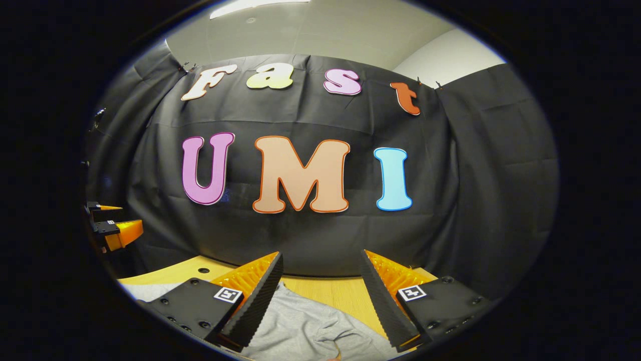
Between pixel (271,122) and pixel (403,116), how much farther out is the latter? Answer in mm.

~121 mm.

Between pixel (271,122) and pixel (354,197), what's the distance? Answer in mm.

~475 mm.

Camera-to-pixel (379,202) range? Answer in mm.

~610 mm.

